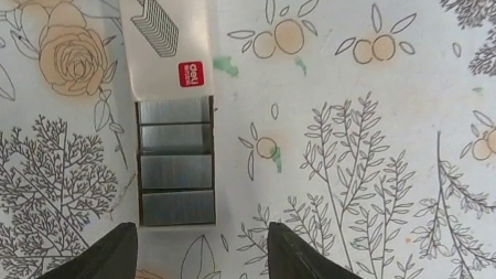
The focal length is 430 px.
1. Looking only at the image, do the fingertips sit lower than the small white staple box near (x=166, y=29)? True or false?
True.
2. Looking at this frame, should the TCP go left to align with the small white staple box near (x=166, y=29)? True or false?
True
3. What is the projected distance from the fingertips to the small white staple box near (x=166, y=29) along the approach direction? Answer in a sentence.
In the gripper's forward direction, the gap from the tips to the small white staple box near (x=166, y=29) measures 2.1 inches.
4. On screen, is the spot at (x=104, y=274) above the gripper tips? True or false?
False.
